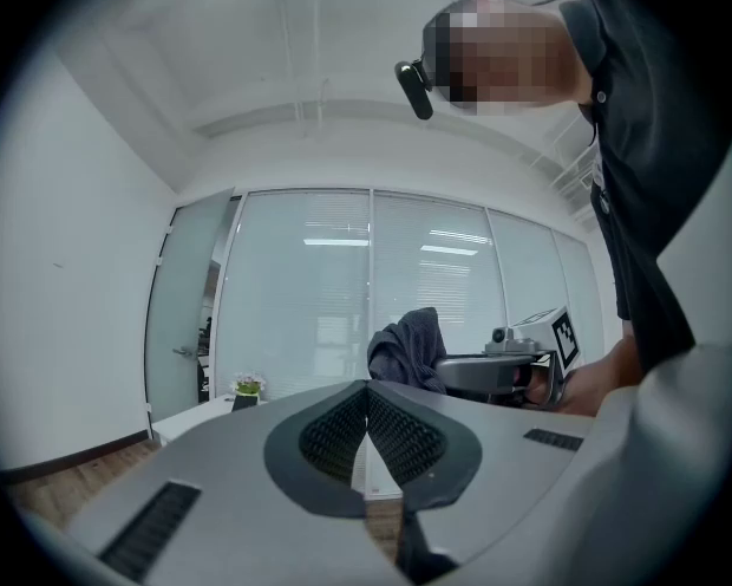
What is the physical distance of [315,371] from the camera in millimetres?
1028

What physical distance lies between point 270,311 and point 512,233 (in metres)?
2.112

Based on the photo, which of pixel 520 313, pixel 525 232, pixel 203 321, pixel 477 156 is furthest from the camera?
pixel 477 156

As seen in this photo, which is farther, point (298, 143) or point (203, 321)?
point (298, 143)

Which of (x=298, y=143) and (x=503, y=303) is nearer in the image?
(x=503, y=303)

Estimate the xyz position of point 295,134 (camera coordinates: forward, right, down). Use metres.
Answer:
(1.440, -0.738, -1.686)

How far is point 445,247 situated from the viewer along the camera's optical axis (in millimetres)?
1256

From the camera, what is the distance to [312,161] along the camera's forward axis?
1.359m

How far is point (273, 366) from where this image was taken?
1017mm

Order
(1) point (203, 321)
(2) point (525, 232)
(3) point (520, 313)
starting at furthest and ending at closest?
(2) point (525, 232) > (3) point (520, 313) > (1) point (203, 321)

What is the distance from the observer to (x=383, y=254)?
1.210 metres

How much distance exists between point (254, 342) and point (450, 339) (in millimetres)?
1301

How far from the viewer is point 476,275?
122.0cm

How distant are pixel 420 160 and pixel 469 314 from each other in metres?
1.468

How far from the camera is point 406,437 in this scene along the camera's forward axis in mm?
64

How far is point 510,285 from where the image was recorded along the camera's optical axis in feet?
3.994

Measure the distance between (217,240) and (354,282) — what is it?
1.167m

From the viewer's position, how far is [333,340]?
107.3 cm

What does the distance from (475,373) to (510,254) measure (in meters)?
1.695

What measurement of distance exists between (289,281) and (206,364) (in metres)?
0.910

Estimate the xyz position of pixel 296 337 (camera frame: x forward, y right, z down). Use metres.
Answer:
(1.066, -0.436, 0.281)

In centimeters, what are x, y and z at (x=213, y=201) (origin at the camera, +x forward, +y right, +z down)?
(113.3, -129.5, -78.1)

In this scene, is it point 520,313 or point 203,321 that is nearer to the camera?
point 203,321
